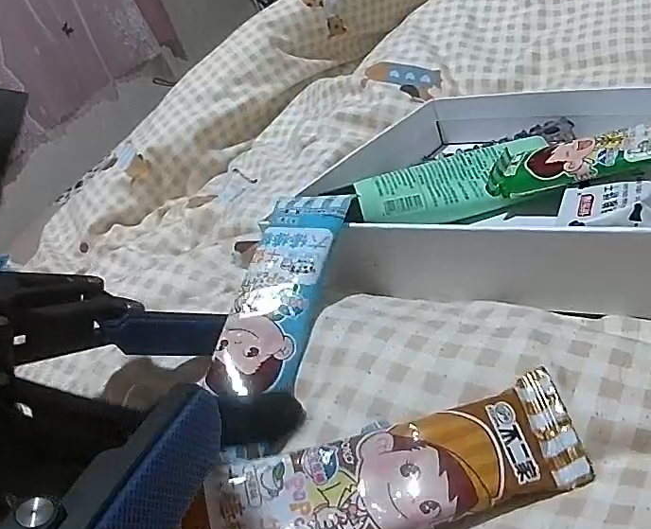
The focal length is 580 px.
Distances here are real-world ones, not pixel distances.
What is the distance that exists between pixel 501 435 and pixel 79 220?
532 mm

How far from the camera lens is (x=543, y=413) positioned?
16.3 cm

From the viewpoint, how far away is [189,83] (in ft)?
2.000

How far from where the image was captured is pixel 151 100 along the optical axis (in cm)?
180.5

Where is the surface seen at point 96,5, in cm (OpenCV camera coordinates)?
(-74.7, -76.4, 159.0)

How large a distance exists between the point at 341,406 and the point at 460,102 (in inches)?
11.07

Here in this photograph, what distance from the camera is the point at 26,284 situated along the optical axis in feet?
0.727

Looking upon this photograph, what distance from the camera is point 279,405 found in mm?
198

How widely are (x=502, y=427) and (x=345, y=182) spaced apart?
0.219 meters

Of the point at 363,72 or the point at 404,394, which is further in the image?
the point at 363,72

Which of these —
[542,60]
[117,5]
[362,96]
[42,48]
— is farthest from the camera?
[117,5]

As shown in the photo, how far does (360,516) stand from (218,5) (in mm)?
2108

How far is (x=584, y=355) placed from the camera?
0.176 meters

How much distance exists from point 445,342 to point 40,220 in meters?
1.623

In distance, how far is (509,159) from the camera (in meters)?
0.302

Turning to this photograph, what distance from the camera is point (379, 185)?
313 millimetres

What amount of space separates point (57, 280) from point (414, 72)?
36.0 cm

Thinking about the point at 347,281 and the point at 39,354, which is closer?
the point at 39,354

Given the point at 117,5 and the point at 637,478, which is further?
the point at 117,5

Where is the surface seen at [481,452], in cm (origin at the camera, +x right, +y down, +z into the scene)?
(4.2, 5.4, 15.5)

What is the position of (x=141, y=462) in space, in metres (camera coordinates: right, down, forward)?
(-0.031, 0.032, 0.089)

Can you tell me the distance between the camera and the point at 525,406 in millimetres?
165

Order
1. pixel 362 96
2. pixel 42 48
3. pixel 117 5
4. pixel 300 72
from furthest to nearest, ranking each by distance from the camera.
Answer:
1. pixel 117 5
2. pixel 42 48
3. pixel 300 72
4. pixel 362 96
